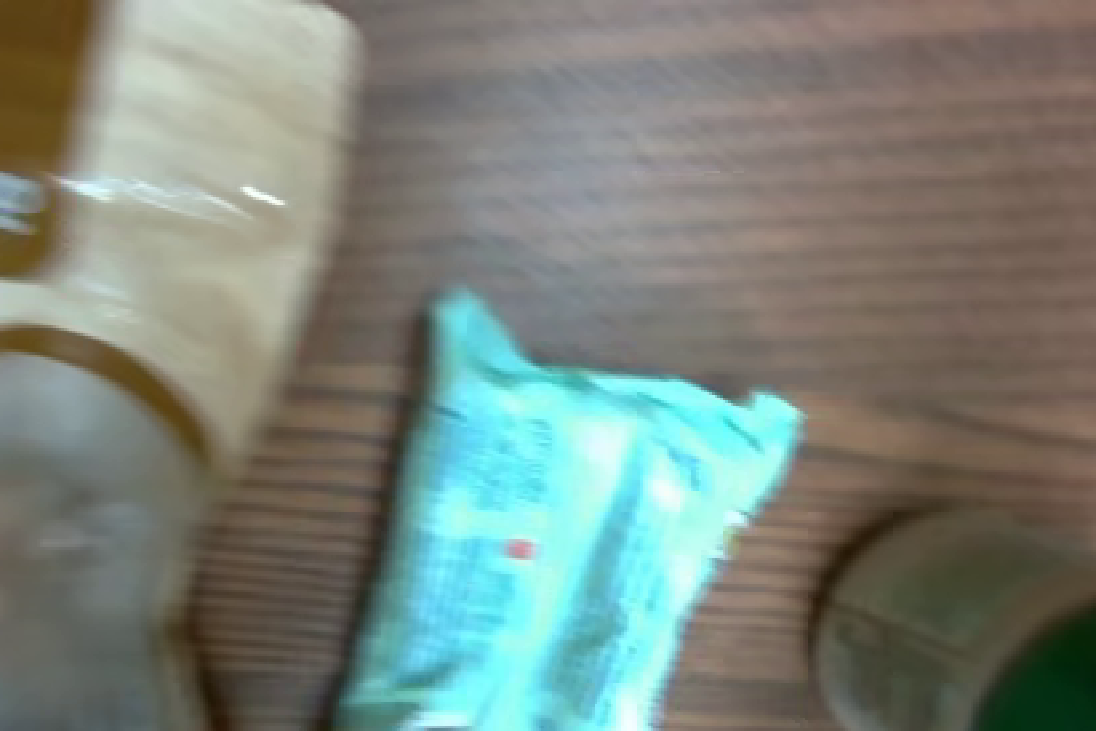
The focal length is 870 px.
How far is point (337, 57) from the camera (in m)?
0.17
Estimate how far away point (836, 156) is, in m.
0.19
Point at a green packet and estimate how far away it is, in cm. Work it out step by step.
Pixel: (588, 478)
Edges: (388, 549), (679, 647)
Apparent size = √((679 - 388)² + (647 - 549)²) = 307 px
Actual size ≈ 6.4 cm
Depth = focal length · actual size / apparent size = 870 · 6.4 / 307 = 18.1 cm
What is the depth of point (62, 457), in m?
0.16
